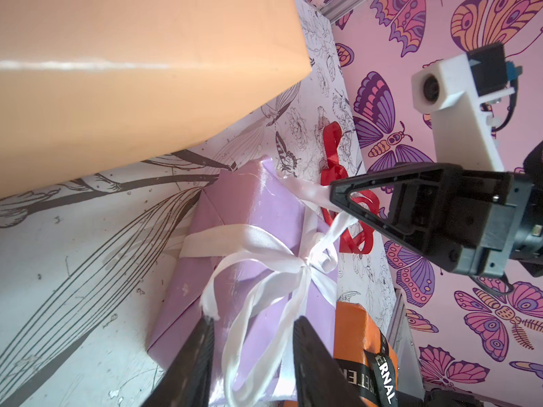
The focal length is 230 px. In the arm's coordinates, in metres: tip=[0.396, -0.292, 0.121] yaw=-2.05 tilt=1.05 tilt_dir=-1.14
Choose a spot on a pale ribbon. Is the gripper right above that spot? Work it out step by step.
Pale ribbon: at (243, 242)
Where the gripper would land: (148, 305)
Offset right in the picture ≈ 0.024 m
Offset up in the picture ≈ 0.038 m
Picture right, in the arm's axes = (cos(yaw), sin(yaw)) = (cos(-2.05), sin(-2.05)) = (-0.461, -0.887)
Picture up, in the arm's axes = (-sin(yaw), cos(yaw)) = (0.887, -0.461)
Move = offset right * picture right + offset up * picture up = 0.024 * (-0.461, -0.887) + 0.038 * (0.887, -0.461) = (0.023, -0.039) m
New position = tip + move = (0.396, -0.292) + (0.023, -0.039) = (0.419, -0.331) m
Distance to move = sqrt(0.023^2 + (-0.039)^2) = 0.045 m
Lined up (within 0.02 m)? 0.045 >= 0.02, so no
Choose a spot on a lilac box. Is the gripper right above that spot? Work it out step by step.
Lilac box: at (247, 197)
Where the gripper would land: (148, 305)
Offset right in the picture ≈ 0.030 m
Offset up in the picture ≈ 0.068 m
Picture right, in the arm's axes = (cos(yaw), sin(yaw)) = (cos(-2.05), sin(-2.05)) = (-0.461, -0.887)
Picture up, in the arm's axes = (-sin(yaw), cos(yaw)) = (0.887, -0.461)
Move = offset right * picture right + offset up * picture up = 0.030 * (-0.461, -0.887) + 0.068 * (0.887, -0.461) = (0.046, -0.058) m
New position = tip + move = (0.396, -0.292) + (0.046, -0.058) = (0.442, -0.350) m
Distance to move = sqrt(0.046^2 + (-0.058)^2) = 0.074 m
Lined up (within 0.02 m)? 0.074 >= 0.02, so no
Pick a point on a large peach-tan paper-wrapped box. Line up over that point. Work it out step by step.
Large peach-tan paper-wrapped box: at (82, 88)
Where the gripper would land: (148, 305)
Offset right in the picture ≈ -0.072 m
Offset up in the picture ≈ 0.064 m
Picture right, in the arm's axes = (cos(yaw), sin(yaw)) = (cos(-2.05), sin(-2.05)) = (-0.461, -0.887)
Picture up, in the arm's axes = (-sin(yaw), cos(yaw)) = (0.887, -0.461)
Move = offset right * picture right + offset up * picture up = -0.072 * (-0.461, -0.887) + 0.064 * (0.887, -0.461) = (0.090, 0.034) m
New position = tip + move = (0.396, -0.292) + (0.090, 0.034) = (0.486, -0.258) m
Distance to move = sqrt(0.090^2 + 0.034^2) = 0.096 m
Lined up before the move (within 0.02 m)? 0.096 >= 0.02, so no
